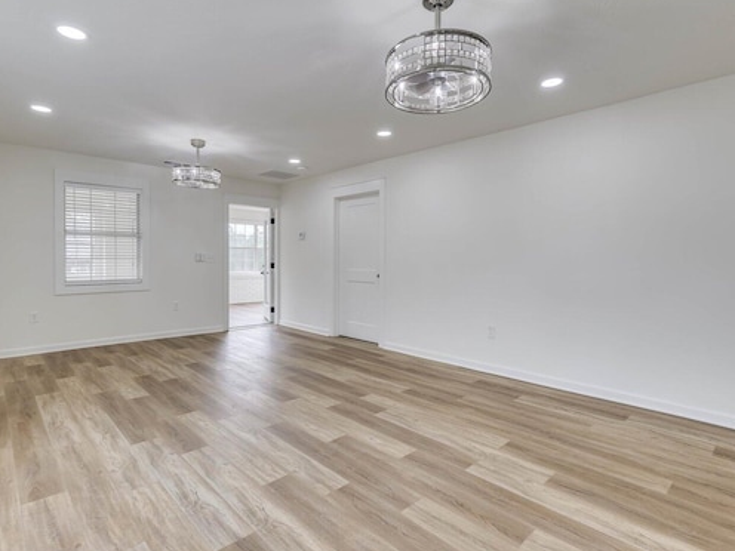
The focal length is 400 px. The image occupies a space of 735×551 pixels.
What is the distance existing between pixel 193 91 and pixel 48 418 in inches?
105

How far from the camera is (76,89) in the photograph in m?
2.96

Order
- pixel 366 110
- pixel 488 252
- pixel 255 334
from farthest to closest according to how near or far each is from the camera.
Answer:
pixel 255 334 → pixel 488 252 → pixel 366 110

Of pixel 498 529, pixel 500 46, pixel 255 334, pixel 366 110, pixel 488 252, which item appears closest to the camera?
pixel 498 529

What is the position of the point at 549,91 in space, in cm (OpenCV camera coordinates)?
(139, -142, 308)

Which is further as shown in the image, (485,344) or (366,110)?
(485,344)

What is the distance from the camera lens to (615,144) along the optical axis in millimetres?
3351

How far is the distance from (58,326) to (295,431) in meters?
3.97

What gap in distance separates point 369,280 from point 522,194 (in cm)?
243

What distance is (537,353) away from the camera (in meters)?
3.86

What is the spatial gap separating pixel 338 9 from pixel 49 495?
2876 millimetres

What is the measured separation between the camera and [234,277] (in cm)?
1011

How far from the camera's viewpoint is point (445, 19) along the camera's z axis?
2199 millimetres

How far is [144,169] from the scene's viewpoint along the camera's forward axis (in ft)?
17.8

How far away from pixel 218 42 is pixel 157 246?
158 inches

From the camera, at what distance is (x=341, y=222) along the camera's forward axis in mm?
5975

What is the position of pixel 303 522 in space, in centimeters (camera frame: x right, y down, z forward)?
(-30, 113, 181)

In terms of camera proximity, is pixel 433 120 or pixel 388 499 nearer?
pixel 388 499

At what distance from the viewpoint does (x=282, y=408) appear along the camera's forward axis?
3137mm

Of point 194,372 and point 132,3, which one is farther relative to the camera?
point 194,372

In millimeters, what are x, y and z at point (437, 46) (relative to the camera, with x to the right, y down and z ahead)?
(296, -971, 1681)

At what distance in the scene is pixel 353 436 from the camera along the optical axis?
8.76ft

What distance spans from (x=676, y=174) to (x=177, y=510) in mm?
3946
